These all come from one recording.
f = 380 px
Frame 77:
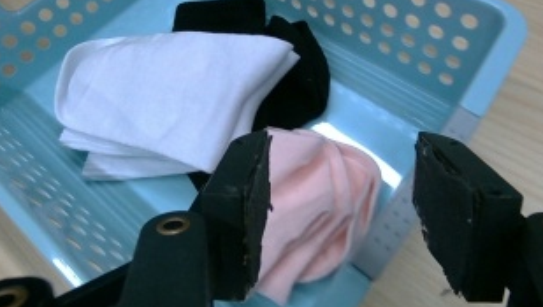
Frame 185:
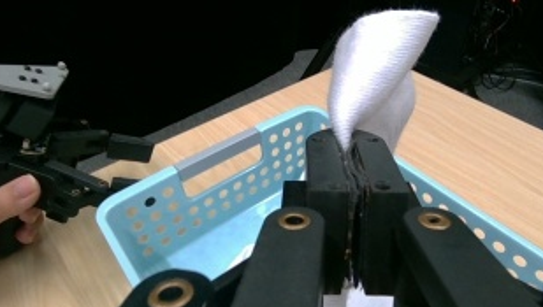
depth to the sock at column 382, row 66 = 110 mm.
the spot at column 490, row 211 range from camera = 362 mm.
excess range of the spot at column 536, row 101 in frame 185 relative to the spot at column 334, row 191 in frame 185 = 1461 mm.
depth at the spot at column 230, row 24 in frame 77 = 278 mm.
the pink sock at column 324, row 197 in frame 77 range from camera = 201 mm.
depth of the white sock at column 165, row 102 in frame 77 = 231 mm.
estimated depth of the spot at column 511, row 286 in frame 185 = 52 mm.
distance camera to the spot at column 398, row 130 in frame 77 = 236 mm.
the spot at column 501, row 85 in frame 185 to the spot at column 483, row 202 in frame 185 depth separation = 1273 mm.
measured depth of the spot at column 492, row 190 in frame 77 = 68 mm.
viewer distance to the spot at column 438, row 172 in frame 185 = 406 mm.
